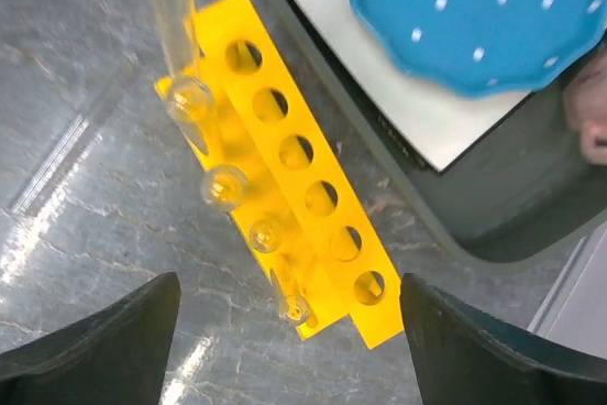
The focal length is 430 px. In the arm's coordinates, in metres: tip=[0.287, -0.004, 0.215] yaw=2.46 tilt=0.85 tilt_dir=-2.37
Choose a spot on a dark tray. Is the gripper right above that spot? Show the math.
Dark tray: at (522, 196)
Spot straight below the gripper: (259, 245)
Gap right in the image ~ 0.227 m
Gap up in the image ~ 0.040 m
Image right, in the arm's axes = (cos(yaw), sin(yaw)) = (cos(2.46), sin(2.46)) = (-0.777, 0.630)
Image up, in the arm's axes = (-sin(yaw), cos(yaw)) = (-0.630, -0.777)
Move = gap right * image right + gap up * image up = 0.227 * (-0.777, 0.630) + 0.040 * (-0.630, -0.777) = (-0.202, 0.112) m
Goal = tip + move = (0.287, -0.004) + (-0.202, 0.112) = (0.085, 0.108) m
Length of the move = sqrt((-0.202)**2 + 0.112**2) = 0.231 m
Lined up (within 0.02 m)? 0.231 >= 0.02, so no
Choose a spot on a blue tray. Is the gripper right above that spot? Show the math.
Blue tray: at (478, 26)
Spot straight below the gripper: (259, 245)
Gap right in the image ~ 0.154 m
Gap up in the image ~ 0.159 m
Image right, in the arm's axes = (cos(yaw), sin(yaw)) = (cos(2.46), sin(2.46)) = (-0.777, 0.630)
Image up, in the arm's axes = (-sin(yaw), cos(yaw)) = (-0.630, -0.777)
Move = gap right * image right + gap up * image up = 0.154 * (-0.777, 0.630) + 0.159 * (-0.630, -0.777) = (-0.220, -0.027) m
Goal = tip + move = (0.287, -0.004) + (-0.220, -0.027) = (0.067, -0.031) m
Length of the move = sqrt((-0.220)**2 + (-0.027)**2) = 0.222 m
Lined up (within 0.02 m)? 0.222 >= 0.02, so no
